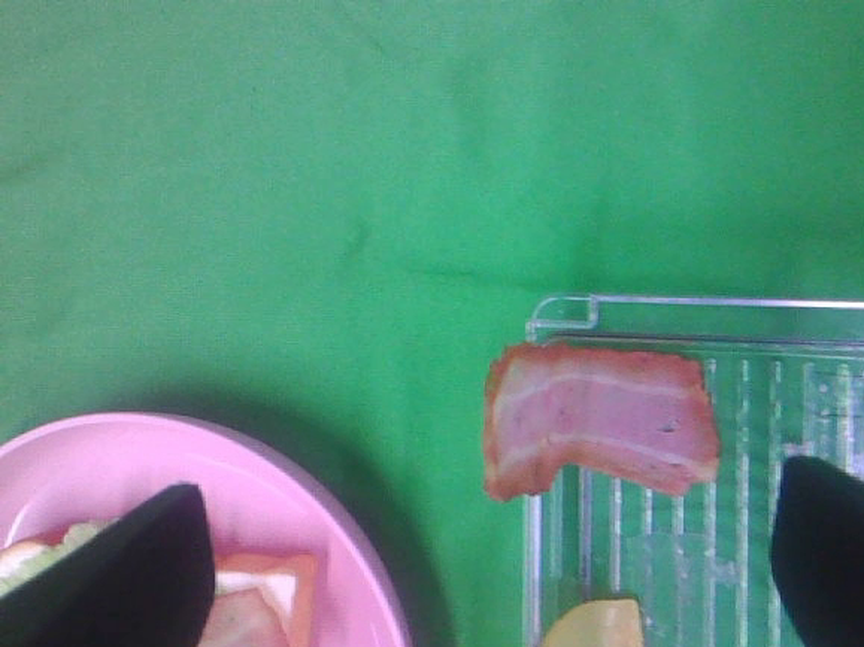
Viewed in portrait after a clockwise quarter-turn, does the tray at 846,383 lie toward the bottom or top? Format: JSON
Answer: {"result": "bottom"}
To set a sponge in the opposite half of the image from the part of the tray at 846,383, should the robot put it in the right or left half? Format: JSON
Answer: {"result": "left"}
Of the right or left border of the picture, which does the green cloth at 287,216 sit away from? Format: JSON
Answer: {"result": "right"}
